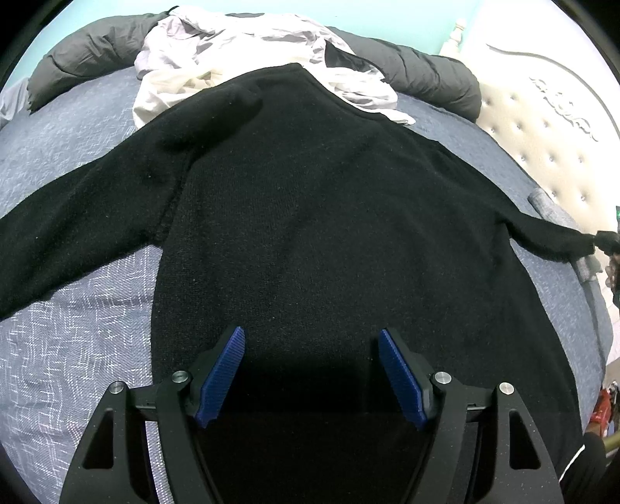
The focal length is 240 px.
> Give me the depth of the surface at (260, 110). Use inches. Tell me briefly.
Looks like 8.2 inches.
> is the camera less than 4.2 inches away from the surface at (366, 131)
True or false?
False
> dist the surface at (365, 109) to the dark duvet at (417, 73)? Use inches. Tell me briefly.
Straight line: 21.1 inches.
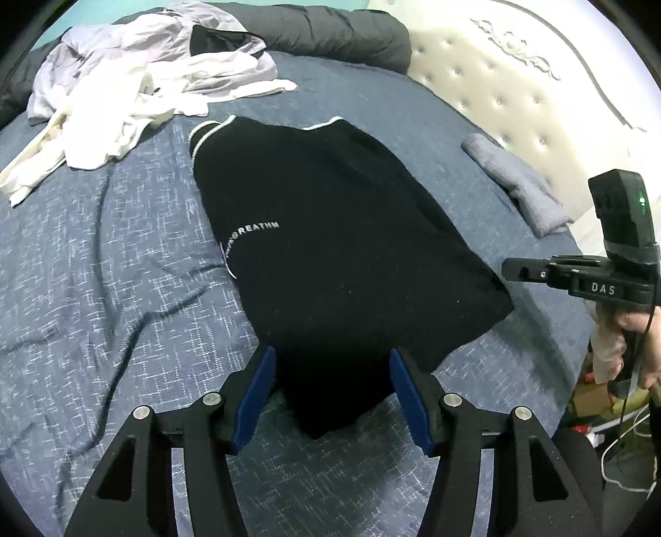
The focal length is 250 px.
> Give me the depth of the black sweater at (343, 247). Use inches. Tell me briefly.
Looks like 6.8 inches.
> is the camera less than 3 inches away from the surface at (424, 319)
True or false?
False
> dist the black sweater at (343, 247) to the surface at (424, 175)? Use inches. Tell me briefly.
Straight line: 10.7 inches.
